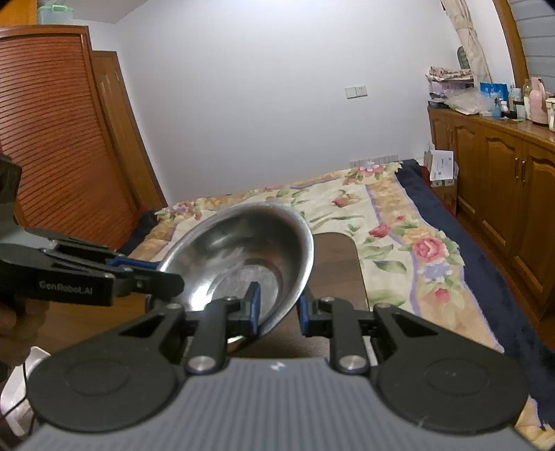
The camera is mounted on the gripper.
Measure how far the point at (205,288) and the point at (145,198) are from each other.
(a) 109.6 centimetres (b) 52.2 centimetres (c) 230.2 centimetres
(c)
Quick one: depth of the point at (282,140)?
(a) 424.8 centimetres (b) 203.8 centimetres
(b)
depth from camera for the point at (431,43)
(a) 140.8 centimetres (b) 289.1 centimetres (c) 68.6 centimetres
(a)
